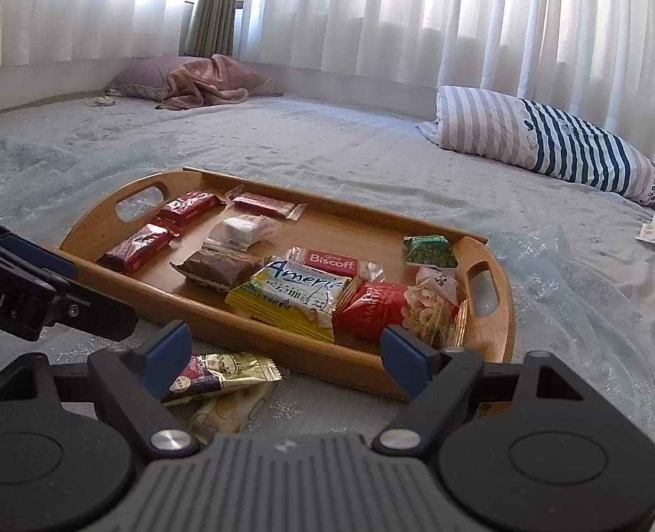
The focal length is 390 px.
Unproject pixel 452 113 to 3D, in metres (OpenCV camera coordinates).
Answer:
(0.388, -0.451, 1.086)

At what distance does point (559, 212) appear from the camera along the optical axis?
0.73 m

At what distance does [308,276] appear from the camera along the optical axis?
0.970 feet

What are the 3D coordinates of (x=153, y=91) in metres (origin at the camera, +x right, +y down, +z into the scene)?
(-0.572, -0.576, 1.114)

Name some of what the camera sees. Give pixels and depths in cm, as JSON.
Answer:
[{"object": "gold-and-red packet", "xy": [218, 371], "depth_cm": 20.0}, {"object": "pale packet", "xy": [229, 411], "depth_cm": 18.3}, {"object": "wooden tray", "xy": [497, 319], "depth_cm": 27.2}, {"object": "red nut bag", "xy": [376, 311], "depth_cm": 24.9}, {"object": "yellow wafer pack", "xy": [292, 293], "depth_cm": 27.3}]

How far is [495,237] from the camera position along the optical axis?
17.19 inches

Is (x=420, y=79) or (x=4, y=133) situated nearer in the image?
(x=4, y=133)

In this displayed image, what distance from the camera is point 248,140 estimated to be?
76.1 centimetres

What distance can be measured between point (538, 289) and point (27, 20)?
1.34 meters

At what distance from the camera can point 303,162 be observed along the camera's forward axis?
25.09 inches

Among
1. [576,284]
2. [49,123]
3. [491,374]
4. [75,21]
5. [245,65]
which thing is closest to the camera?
[491,374]

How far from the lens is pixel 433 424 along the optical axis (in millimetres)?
65

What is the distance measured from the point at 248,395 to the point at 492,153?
3.573ft

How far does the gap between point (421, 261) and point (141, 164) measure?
417 mm

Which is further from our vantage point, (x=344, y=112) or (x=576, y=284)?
(x=344, y=112)

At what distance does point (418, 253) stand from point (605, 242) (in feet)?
1.68

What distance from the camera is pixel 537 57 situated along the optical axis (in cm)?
127.5

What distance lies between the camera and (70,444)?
0.05m
